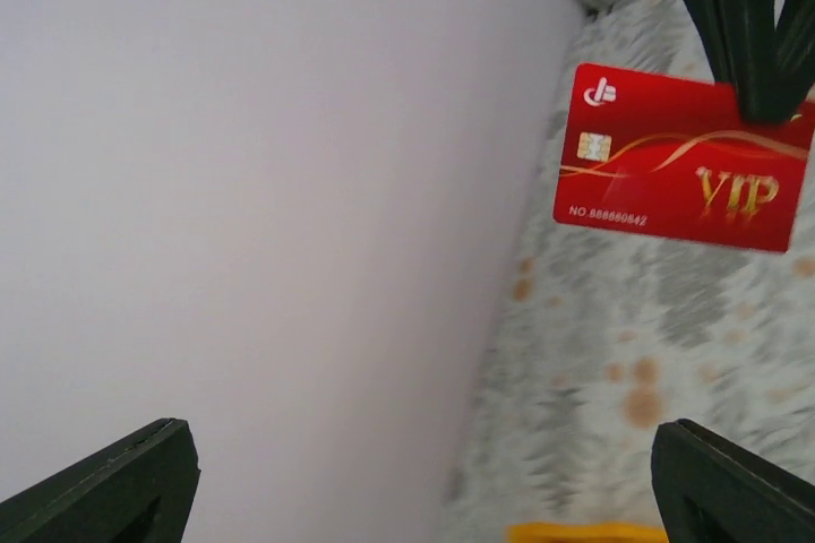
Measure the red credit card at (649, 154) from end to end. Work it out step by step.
Actual size ≈ 8.1 cm
Endpoints: (565, 141), (802, 178)
Apparent size = sqrt((802 - 565)^2 + (178 - 141)^2) = 240 px
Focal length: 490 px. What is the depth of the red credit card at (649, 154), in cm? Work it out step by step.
Distance = focal length * actual size / apparent size = 490 * 8.1 / 240 = 16.5 cm
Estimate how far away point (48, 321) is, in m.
0.463
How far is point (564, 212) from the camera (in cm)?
16.8
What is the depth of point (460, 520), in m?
0.688
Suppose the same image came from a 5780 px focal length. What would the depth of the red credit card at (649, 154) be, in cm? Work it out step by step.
Distance = focal length * actual size / apparent size = 5780 * 8.1 / 240 = 195.1 cm
